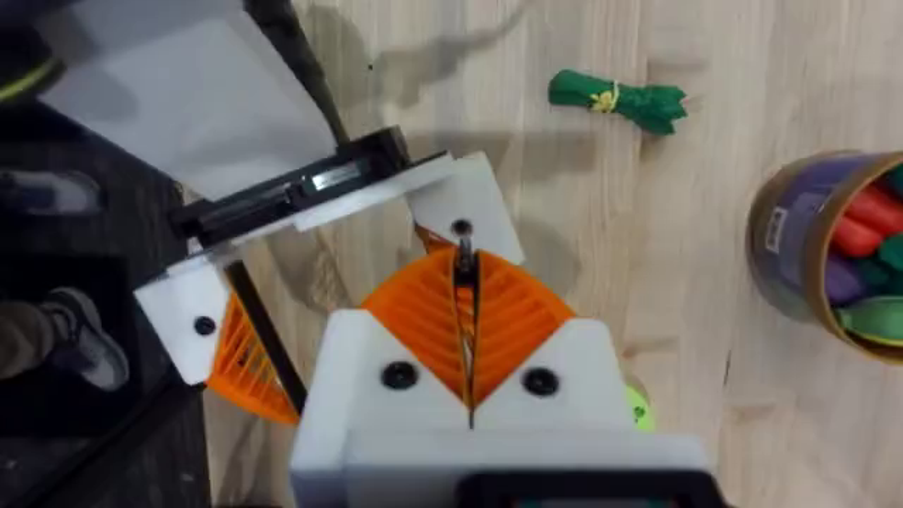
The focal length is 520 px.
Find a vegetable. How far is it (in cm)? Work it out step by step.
Location: (617, 100)
Edge pixels: (548, 92), (686, 113)
Size in the image = √((686 - 548)² + (113 - 92)²) = 140 px
Physical size ≈ 10.1 cm
Distance from the camera = focal length × physical size / size in the image = 520 × 10.1 / 140 = 37.5 cm
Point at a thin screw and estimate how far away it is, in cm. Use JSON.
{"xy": [464, 257], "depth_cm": 18.9}
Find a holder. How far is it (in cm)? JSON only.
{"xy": [796, 243], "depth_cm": 34.3}
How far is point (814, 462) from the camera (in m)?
0.455
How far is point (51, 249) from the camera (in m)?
1.231
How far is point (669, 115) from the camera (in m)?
0.376
